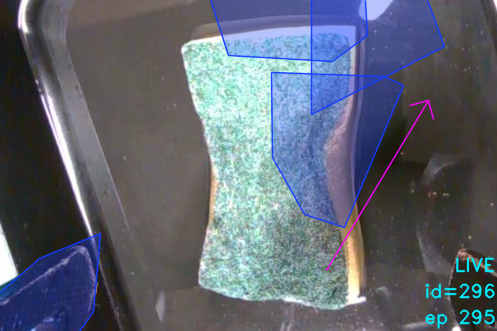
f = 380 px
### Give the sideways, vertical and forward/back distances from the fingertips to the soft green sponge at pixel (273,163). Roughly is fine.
Approximately 0 centimetres to the right, 1 centimetre up and 3 centimetres forward.

